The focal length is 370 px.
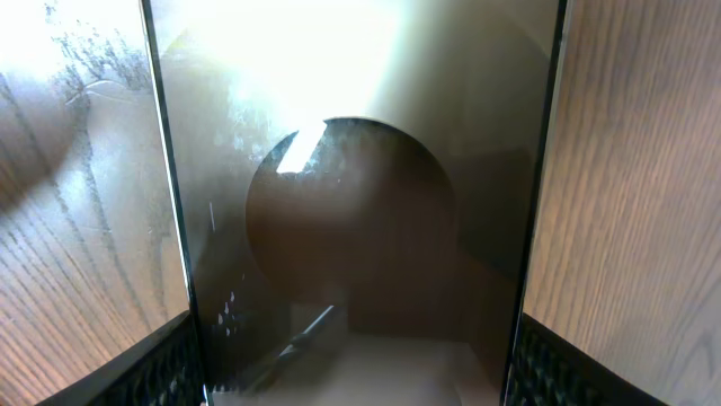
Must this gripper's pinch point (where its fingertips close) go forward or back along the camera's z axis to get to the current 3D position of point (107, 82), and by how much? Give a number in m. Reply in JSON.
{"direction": "forward", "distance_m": 0.080}

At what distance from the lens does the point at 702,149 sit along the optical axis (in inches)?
11.00

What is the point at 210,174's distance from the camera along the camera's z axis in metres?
0.080

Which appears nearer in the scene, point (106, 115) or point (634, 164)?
point (106, 115)

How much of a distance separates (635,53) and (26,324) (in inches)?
16.50

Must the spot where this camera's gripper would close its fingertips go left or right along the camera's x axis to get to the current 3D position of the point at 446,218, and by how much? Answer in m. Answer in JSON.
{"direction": "right", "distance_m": 0.020}

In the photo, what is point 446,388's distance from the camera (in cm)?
9.3

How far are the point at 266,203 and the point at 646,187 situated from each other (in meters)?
0.318

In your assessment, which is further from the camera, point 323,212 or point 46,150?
point 46,150

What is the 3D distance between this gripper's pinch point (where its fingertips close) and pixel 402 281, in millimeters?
20

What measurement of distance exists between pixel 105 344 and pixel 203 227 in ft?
0.762

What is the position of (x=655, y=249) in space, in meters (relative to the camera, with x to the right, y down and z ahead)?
(0.260, 0.041, 0.323)

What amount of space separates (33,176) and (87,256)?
5.3 centimetres

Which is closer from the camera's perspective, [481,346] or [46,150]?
[481,346]

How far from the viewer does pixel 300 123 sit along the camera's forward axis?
0.258ft

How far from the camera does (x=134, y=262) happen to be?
22.3 centimetres

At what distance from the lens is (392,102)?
0.078 m

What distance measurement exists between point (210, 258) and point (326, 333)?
0.107 feet

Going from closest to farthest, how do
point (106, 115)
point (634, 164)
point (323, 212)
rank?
point (323, 212) < point (106, 115) < point (634, 164)

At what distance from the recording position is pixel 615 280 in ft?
1.086

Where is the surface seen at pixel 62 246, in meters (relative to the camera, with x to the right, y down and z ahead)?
(-0.173, 0.025, 0.208)

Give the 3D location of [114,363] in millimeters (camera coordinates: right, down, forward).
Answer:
(-46, 29, 66)

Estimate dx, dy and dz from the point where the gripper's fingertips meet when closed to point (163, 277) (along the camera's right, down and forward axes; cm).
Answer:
(-12.6, 1.4, 13.7)

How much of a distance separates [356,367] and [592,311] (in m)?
0.341

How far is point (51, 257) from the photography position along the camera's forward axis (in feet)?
0.690

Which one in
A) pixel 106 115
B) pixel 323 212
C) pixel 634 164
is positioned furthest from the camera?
pixel 634 164

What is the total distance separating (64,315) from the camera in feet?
0.751
